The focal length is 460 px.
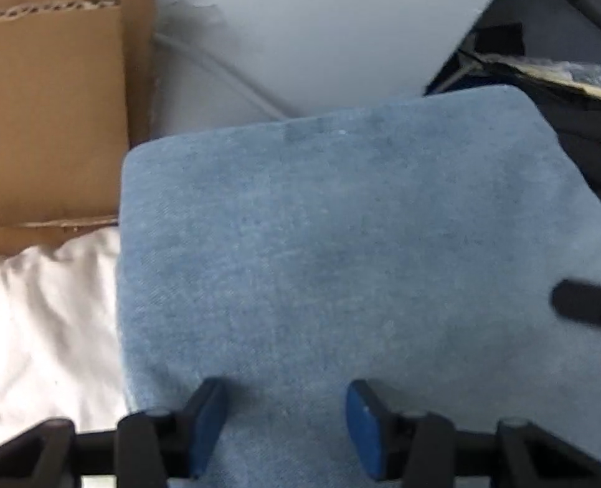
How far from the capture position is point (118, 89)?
21.3cm

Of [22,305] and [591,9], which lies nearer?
[22,305]

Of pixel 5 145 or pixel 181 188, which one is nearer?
pixel 181 188

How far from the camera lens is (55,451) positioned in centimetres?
7.4

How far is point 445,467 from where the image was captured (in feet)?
0.244

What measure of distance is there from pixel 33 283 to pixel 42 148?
3.62 inches

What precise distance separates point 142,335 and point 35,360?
15.3cm

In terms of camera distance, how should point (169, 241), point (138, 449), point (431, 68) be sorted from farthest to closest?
1. point (431, 68)
2. point (169, 241)
3. point (138, 449)

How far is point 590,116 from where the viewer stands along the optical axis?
1.001 feet

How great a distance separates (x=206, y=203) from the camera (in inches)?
7.51

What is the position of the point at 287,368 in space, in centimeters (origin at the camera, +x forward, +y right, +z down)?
(15.5, -0.4, 4.3)

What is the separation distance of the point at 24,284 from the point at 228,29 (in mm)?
210

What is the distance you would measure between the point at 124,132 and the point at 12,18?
0.099m

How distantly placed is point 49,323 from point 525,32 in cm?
56.6

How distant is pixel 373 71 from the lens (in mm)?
313

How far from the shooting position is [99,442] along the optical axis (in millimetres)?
84

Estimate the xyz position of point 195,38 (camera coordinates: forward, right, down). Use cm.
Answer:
(25.2, -6.1, -12.4)

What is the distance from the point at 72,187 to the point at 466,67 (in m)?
0.402

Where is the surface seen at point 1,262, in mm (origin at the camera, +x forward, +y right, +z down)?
(270, -205, 9)

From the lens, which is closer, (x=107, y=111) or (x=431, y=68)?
(x=107, y=111)

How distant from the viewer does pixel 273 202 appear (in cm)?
19.2

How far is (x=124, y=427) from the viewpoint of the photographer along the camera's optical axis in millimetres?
87

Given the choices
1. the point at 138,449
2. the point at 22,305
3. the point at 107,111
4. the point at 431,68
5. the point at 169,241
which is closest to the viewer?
the point at 138,449
